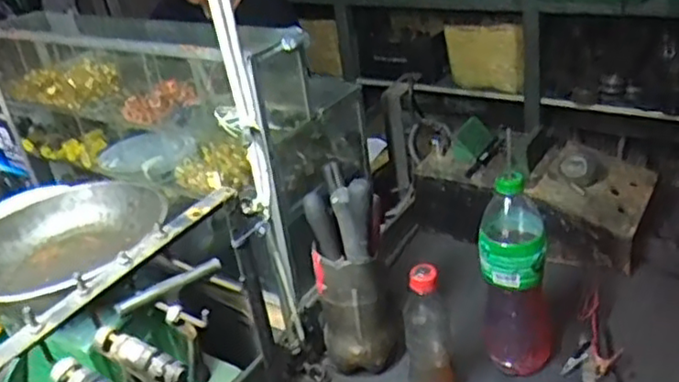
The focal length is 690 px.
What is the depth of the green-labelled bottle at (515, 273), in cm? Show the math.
Endpoints: (507, 170), (520, 376)
Physical size: about 24.9 cm
Size in the image = sqrt((520 - 507)^2 + (376 - 170)^2) = 206 px
Depth = focal length * physical size / size in the image = 690 * 24.9 / 206 = 83.4 cm
